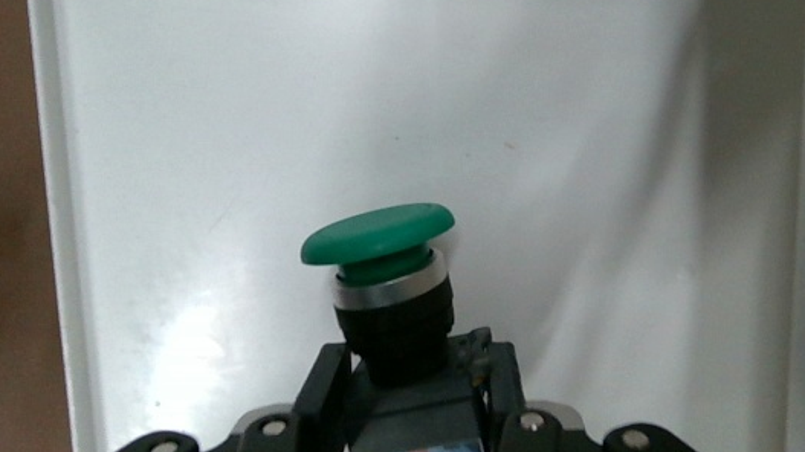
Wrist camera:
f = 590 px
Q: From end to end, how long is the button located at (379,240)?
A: 3.5 centimeters.
